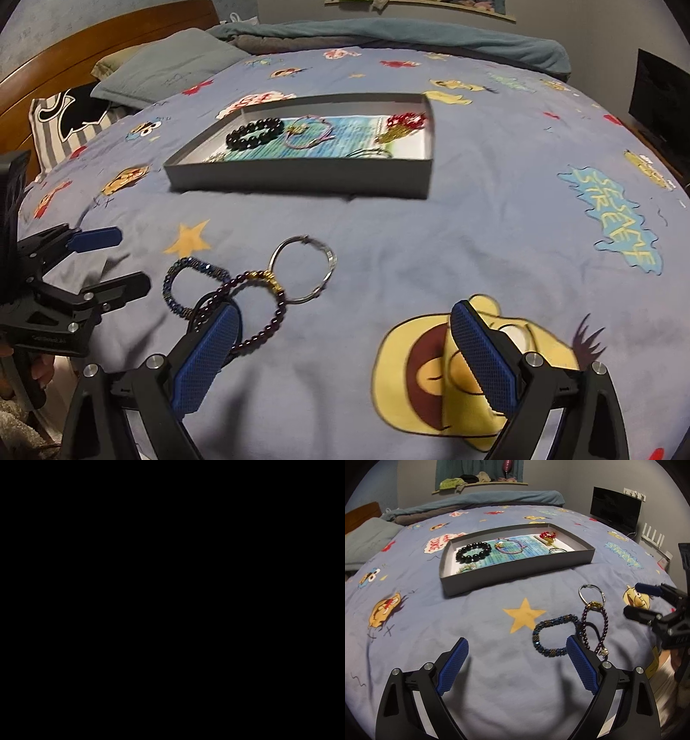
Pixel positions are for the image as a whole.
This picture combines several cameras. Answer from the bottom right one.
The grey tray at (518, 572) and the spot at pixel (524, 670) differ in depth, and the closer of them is the spot at pixel (524, 670).
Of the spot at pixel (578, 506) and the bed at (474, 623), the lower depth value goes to the bed at (474, 623).
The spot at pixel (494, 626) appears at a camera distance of 0.151 meters.
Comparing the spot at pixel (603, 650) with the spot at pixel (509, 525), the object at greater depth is the spot at pixel (509, 525).
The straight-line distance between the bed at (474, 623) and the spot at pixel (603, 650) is 0.164 meters.
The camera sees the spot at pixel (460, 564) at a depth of 0.247 meters.
